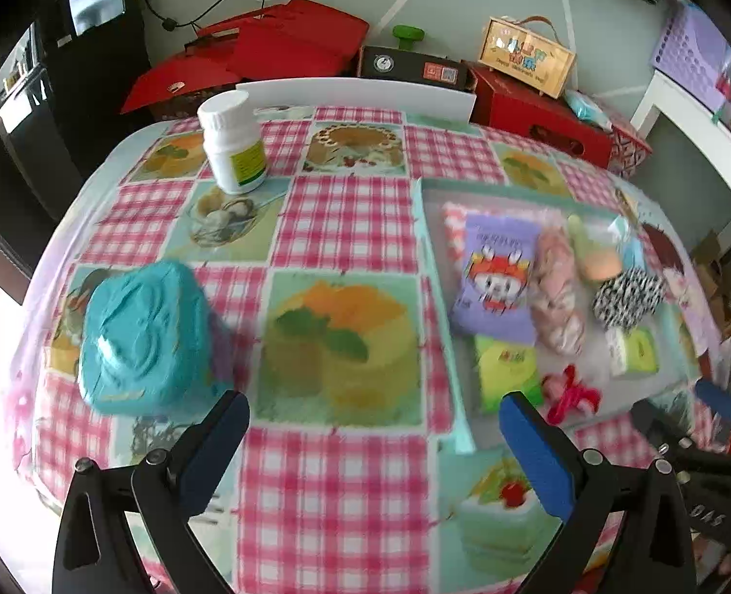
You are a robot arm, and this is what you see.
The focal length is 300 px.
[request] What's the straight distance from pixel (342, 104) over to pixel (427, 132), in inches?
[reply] Somewhere around 6.5 inches.
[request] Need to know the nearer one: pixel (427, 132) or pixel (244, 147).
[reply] Pretty sure it's pixel (244, 147).
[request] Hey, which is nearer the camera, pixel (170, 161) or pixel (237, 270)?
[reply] Pixel (237, 270) is the nearer one.
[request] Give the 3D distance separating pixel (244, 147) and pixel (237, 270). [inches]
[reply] It's about 4.5 inches.
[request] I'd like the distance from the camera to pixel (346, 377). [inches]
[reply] Somewhere near 7.6 inches.
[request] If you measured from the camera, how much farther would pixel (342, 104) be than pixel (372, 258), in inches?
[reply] Around 6.7 inches, I think.
